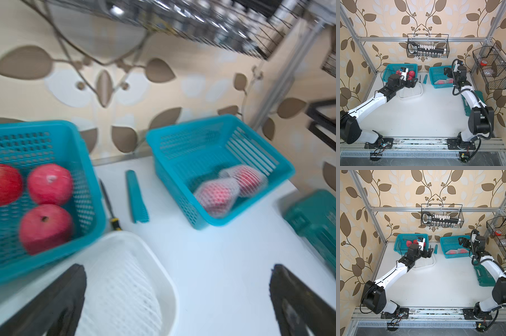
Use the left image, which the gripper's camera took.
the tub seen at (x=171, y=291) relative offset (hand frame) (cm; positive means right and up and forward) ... [-0.8, -19.0, +10.8]
